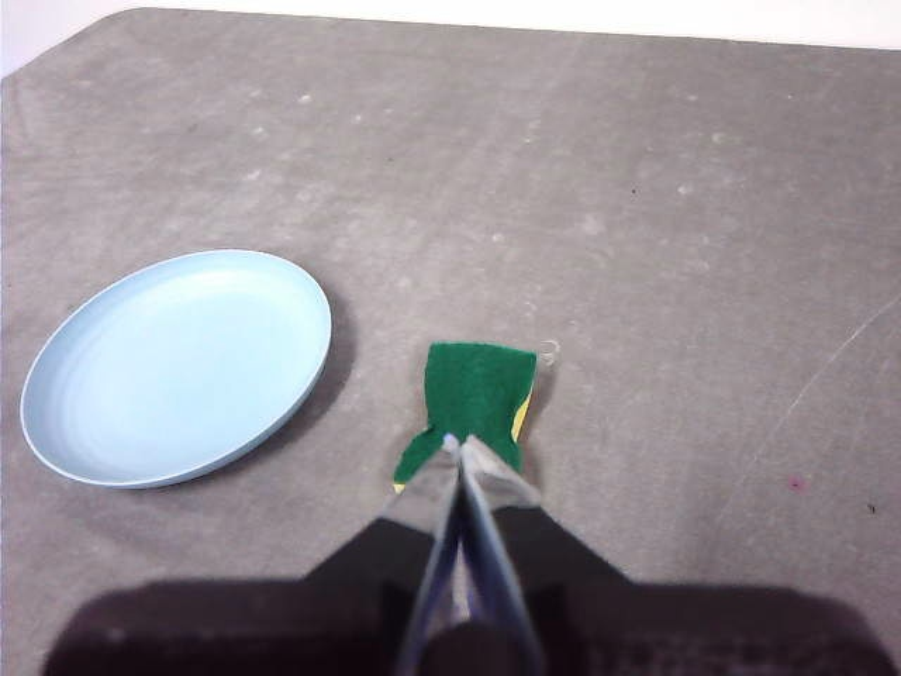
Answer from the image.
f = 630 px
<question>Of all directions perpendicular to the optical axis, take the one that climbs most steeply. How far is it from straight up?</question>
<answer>around 48 degrees</answer>
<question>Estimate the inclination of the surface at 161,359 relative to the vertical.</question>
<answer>around 89 degrees</answer>
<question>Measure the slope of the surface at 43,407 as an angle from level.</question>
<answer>around 32 degrees</answer>
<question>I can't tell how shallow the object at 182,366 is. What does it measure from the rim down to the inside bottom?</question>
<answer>around 2 cm</answer>
